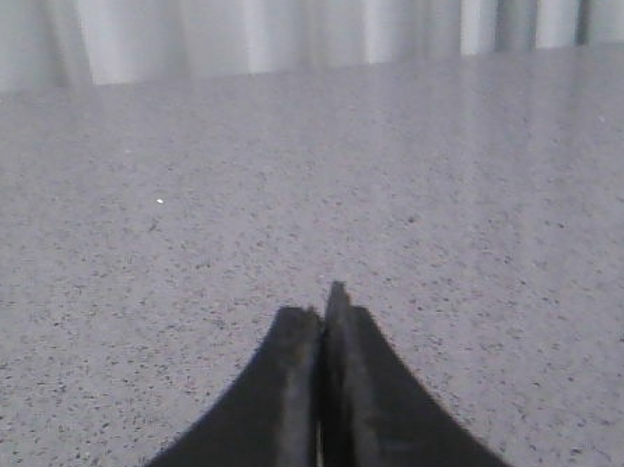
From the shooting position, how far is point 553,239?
44.0cm

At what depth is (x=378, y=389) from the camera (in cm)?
9.0

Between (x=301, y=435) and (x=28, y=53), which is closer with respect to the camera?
(x=301, y=435)

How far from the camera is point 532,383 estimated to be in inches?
13.25

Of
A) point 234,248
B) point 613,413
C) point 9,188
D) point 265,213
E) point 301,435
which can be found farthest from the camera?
point 9,188

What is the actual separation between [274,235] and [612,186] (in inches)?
9.70

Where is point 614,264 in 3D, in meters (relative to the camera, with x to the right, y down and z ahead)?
(0.183, 0.019, 0.413)

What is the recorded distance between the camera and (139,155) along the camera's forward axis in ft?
1.96

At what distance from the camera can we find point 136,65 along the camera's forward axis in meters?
0.75

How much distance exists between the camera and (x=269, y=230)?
18.64 inches

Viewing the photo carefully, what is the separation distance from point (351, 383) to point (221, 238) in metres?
0.38

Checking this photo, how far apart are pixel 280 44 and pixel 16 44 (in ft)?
0.93

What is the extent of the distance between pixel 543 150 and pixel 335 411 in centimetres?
49.6

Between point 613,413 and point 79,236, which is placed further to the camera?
point 79,236

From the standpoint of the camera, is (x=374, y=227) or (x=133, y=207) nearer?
(x=374, y=227)

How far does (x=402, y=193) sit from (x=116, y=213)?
0.21 m

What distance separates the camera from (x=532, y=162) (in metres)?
0.53

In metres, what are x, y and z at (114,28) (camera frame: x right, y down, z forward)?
(-0.209, -0.217, 0.724)

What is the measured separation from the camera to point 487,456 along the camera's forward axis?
0.08 meters

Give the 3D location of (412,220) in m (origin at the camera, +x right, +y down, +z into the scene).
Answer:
(0.069, -0.009, 0.471)

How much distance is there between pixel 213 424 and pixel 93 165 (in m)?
0.54

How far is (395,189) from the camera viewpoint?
1.677ft

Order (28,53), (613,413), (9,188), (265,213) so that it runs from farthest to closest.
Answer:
(28,53)
(9,188)
(265,213)
(613,413)
